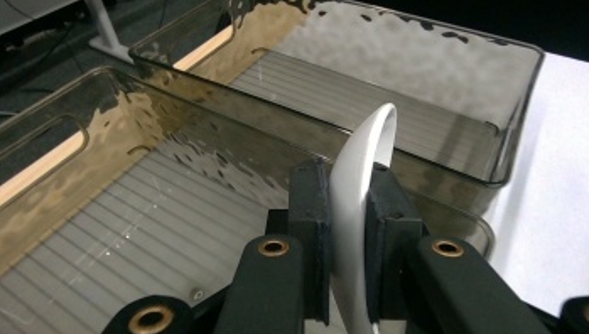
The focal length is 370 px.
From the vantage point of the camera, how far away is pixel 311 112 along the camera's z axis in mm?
329

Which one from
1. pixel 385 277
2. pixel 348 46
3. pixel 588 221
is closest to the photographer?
pixel 385 277

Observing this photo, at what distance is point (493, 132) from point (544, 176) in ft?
0.179

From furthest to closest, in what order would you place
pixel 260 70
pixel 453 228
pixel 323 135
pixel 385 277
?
pixel 260 70 > pixel 323 135 > pixel 453 228 > pixel 385 277

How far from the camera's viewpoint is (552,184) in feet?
0.882

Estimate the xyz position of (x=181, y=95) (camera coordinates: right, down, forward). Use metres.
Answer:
(-0.078, -0.049, 0.254)

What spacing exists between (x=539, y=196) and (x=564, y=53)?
32.5 cm

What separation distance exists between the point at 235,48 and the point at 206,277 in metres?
0.232

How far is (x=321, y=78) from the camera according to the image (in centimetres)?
36.1

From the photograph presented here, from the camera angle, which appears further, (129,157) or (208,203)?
(129,157)

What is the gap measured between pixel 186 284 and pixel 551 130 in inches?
12.36

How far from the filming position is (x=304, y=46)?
1.207 feet

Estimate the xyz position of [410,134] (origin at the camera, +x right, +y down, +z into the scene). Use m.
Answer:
(0.099, -0.028, 0.308)

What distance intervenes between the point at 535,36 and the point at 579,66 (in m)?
0.143

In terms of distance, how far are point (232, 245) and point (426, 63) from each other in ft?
0.722

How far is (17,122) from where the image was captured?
0.220 m

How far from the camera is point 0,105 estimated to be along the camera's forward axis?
140.8cm

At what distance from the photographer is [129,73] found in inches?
9.74

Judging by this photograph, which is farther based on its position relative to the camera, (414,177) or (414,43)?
(414,43)

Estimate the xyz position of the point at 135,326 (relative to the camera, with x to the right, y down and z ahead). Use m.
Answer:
(-0.023, 0.024, 0.055)

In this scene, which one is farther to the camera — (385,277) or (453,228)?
(453,228)

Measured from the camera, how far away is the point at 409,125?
1.035 ft

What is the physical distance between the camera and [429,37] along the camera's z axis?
296mm
